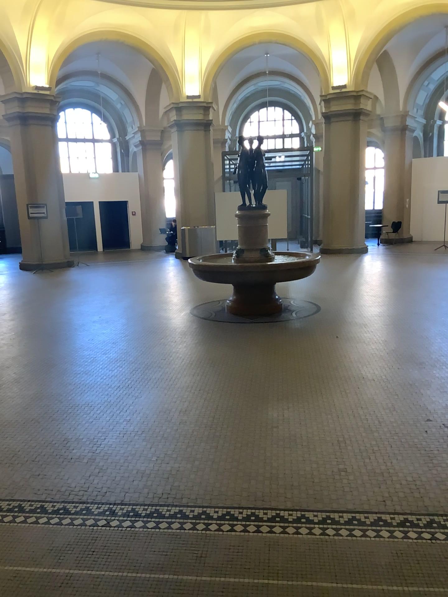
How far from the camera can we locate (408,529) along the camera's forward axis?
232 cm

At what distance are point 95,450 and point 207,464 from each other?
0.77 m

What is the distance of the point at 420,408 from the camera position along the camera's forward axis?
12.0 ft

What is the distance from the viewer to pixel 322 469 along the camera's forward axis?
2.89 m

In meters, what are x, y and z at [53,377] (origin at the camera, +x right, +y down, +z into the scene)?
(-1.57, 0.80, 4.59)

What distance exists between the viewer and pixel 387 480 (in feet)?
8.97

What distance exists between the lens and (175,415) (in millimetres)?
3721

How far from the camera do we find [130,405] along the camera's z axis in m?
3.91

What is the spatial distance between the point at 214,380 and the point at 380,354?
1.72m

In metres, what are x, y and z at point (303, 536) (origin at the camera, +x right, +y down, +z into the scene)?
(0.37, 1.14, 2.31)

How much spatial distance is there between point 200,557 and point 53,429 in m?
1.76

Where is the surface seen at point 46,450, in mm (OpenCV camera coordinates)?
(-1152, 1034, 3236)

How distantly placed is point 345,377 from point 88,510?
2558 millimetres

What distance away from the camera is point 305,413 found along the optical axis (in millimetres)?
3686

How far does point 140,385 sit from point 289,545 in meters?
2.38

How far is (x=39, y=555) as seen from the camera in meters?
2.23

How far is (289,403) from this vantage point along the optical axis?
12.7ft
